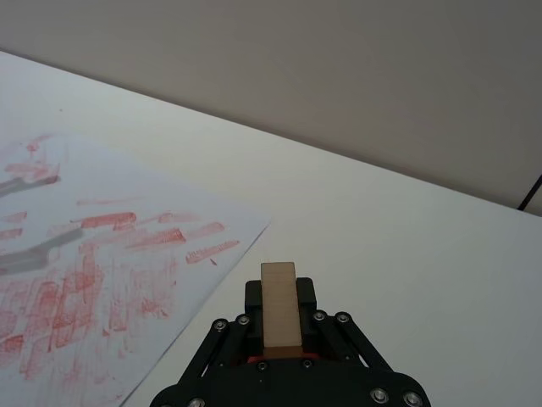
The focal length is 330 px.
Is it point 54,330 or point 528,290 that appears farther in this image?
point 528,290

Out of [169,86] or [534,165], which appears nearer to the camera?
[534,165]

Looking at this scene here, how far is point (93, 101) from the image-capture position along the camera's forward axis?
1.393 ft

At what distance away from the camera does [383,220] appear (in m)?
0.292

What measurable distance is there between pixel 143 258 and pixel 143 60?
0.290 meters

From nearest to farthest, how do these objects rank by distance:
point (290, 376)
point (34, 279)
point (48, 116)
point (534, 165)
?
1. point (290, 376)
2. point (34, 279)
3. point (534, 165)
4. point (48, 116)

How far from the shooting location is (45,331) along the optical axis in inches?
7.92

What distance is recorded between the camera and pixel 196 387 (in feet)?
0.333

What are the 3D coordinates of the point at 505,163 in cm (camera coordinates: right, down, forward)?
(20.6, -3.5, 28.8)

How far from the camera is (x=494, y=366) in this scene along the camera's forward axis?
0.684ft

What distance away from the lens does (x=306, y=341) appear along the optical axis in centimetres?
14.1

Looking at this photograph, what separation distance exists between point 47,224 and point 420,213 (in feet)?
1.033

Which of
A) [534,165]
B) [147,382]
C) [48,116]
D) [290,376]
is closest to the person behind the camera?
[290,376]

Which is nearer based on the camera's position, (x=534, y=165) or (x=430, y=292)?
(x=430, y=292)

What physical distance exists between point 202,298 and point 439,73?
0.841ft

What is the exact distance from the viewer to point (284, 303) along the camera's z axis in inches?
5.95

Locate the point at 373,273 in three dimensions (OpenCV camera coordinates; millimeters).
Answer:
(80, 53, 256)

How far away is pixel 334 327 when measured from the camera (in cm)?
13.9

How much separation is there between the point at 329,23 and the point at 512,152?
19.2 centimetres

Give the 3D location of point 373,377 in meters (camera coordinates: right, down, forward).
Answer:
(0.032, 0.054, 0.102)

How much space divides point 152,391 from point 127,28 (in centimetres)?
40.0

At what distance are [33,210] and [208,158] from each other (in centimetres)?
16.2

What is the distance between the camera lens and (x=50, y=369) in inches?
7.33
